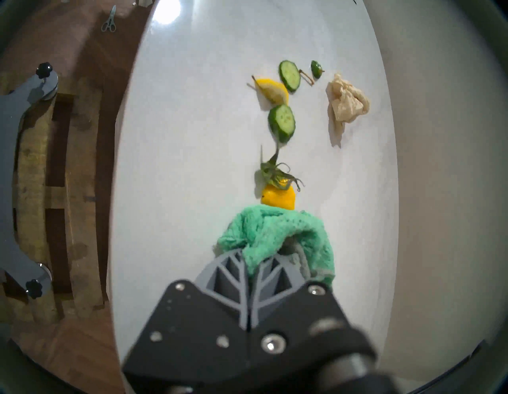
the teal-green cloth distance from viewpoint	9.7 cm.
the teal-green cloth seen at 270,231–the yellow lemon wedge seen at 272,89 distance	10.5 cm.
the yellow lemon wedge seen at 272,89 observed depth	13.8 cm.
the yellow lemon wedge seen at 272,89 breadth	1.4 cm.
